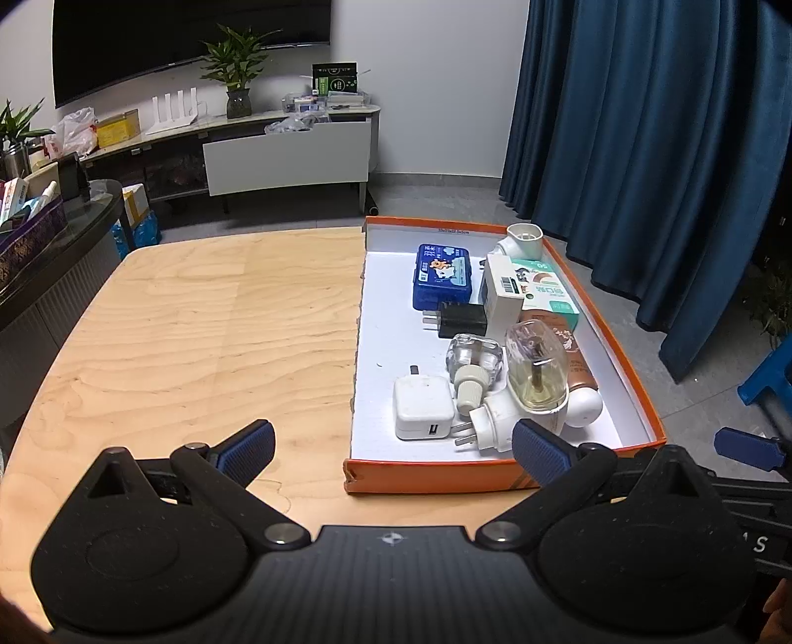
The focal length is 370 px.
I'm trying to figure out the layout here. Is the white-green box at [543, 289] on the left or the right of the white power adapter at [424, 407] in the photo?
right

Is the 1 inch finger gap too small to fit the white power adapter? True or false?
True

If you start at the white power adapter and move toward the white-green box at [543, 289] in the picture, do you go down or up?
up

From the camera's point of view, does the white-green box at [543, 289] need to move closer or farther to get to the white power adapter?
closer

